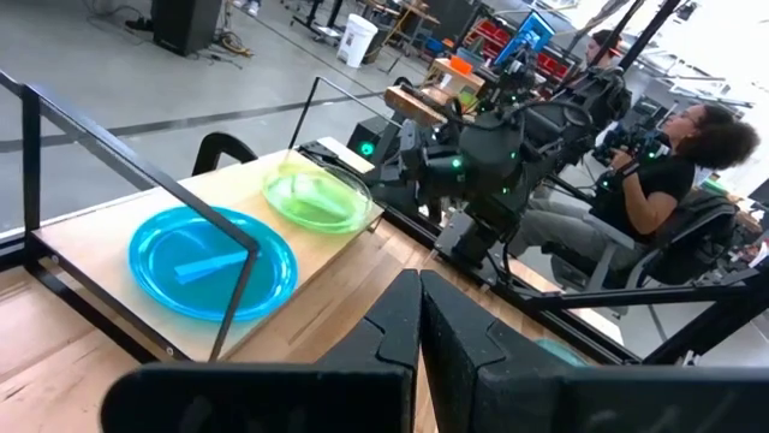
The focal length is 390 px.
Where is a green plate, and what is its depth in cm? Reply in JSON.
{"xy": [319, 196], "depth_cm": 57.0}
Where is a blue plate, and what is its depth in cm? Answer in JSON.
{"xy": [185, 257], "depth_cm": 37.5}
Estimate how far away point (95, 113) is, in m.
2.005
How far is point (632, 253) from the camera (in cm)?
178.7
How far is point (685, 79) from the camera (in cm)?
380.3
